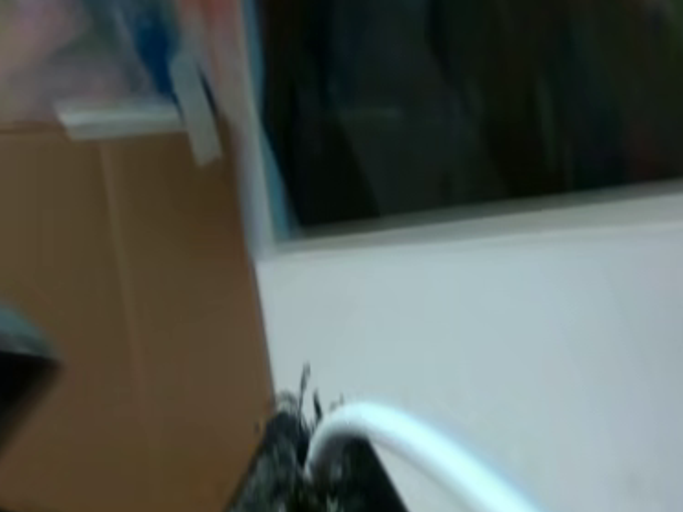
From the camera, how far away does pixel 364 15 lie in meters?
1.033

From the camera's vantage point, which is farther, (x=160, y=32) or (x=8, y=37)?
(x=160, y=32)

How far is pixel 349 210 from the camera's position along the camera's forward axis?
2.956 ft

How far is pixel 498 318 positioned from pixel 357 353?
256mm

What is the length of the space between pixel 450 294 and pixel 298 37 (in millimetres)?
596

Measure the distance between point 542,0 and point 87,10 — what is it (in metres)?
0.973

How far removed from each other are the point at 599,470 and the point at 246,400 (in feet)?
1.980

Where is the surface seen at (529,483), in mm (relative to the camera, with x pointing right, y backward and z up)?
(181, -593, -220)

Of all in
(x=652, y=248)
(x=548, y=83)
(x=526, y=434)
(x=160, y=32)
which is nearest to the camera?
(x=652, y=248)

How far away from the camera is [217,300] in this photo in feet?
3.189

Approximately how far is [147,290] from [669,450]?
0.708 m

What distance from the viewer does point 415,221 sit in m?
0.771

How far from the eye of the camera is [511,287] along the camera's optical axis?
1.916 feet

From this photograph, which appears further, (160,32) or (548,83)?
(548,83)

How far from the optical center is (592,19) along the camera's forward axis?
1.416 metres

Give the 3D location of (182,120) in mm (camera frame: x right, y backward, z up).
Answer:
(-260, -955, 222)

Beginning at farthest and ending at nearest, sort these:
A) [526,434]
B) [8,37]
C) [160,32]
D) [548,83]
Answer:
1. [548,83]
2. [160,32]
3. [8,37]
4. [526,434]

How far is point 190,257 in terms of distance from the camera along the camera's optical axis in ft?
3.112

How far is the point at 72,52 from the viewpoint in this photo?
34.12 inches

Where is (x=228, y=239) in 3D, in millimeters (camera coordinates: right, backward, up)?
(-190, -991, 28)

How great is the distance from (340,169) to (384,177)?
10.7 centimetres

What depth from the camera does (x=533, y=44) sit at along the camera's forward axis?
1.321 metres

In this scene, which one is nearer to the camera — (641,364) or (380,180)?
(641,364)
